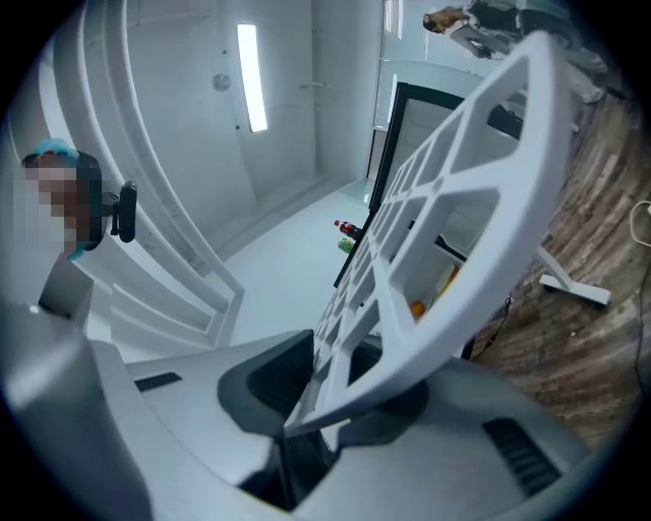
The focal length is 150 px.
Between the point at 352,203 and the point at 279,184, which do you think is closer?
the point at 352,203

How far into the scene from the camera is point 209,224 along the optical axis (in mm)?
1847

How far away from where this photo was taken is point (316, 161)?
2877 mm

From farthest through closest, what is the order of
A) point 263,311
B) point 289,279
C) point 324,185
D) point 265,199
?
point 324,185
point 265,199
point 289,279
point 263,311

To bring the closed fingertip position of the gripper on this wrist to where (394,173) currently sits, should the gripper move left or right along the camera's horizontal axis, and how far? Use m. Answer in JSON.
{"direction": "right", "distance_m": 0.217}

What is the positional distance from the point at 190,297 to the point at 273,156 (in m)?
2.256

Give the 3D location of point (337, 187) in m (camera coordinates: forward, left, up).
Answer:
(2.783, -0.199, 1.320)

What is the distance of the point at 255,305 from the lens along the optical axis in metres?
1.241

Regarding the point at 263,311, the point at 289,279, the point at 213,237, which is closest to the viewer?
the point at 263,311

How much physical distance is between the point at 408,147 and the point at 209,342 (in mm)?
1735

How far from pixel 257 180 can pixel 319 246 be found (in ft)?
5.209

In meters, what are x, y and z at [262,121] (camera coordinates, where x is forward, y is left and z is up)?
(1.227, 0.667, 1.414)

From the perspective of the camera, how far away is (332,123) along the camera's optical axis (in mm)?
2159

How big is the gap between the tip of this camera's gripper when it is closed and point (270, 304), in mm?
1290

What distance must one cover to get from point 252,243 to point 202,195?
96.0 cm

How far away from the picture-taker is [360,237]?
63.3 centimetres

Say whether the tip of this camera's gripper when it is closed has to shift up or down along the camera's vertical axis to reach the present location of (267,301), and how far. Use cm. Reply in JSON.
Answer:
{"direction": "down", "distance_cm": 33.9}

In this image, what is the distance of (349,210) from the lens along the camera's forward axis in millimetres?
2016

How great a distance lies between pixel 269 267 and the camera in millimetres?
1486

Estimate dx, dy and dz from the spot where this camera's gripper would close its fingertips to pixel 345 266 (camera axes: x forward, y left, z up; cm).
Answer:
(59.0, -9.2, 1.1)

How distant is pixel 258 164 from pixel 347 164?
5.121 feet

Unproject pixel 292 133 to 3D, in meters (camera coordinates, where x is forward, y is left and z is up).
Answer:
(2.099, 0.564, 2.024)

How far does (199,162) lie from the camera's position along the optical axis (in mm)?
1331

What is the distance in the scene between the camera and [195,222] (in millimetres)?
1669

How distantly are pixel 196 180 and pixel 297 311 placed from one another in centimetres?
193.4

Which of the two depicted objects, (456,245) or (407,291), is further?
(407,291)

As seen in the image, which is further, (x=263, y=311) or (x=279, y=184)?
(x=279, y=184)
